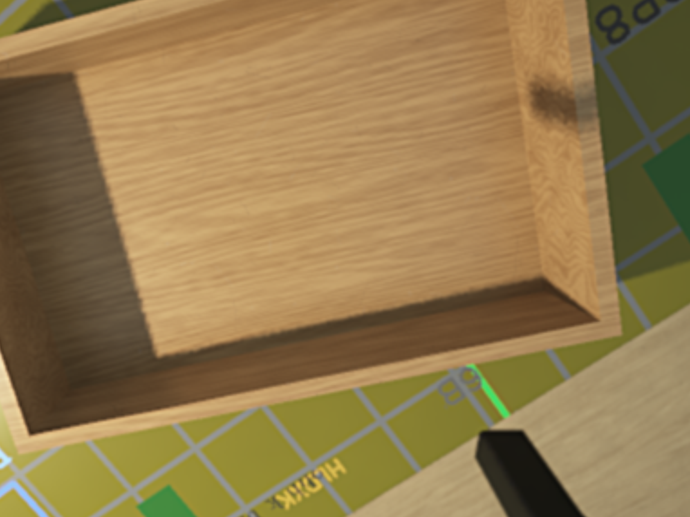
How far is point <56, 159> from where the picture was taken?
I'd say 22.2cm.

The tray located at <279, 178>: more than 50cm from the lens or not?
nope

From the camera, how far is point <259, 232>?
Roughly 23.9cm.

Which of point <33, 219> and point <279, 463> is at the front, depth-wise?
Point <33, 219>, I think.

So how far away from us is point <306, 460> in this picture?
Roughly 26.6cm.

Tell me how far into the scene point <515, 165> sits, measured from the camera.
It's roughly 24.6cm from the lens.

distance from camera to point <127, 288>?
I'd say 23.7cm.

